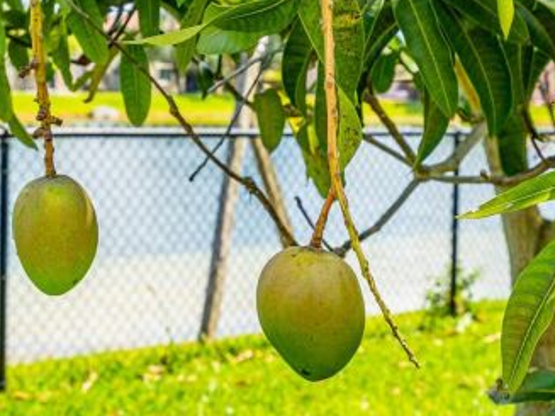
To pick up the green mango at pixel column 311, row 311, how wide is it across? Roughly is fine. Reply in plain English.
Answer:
It measures about 8 cm.
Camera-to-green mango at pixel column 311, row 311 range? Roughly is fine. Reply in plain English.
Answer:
Estimated at 113 cm.
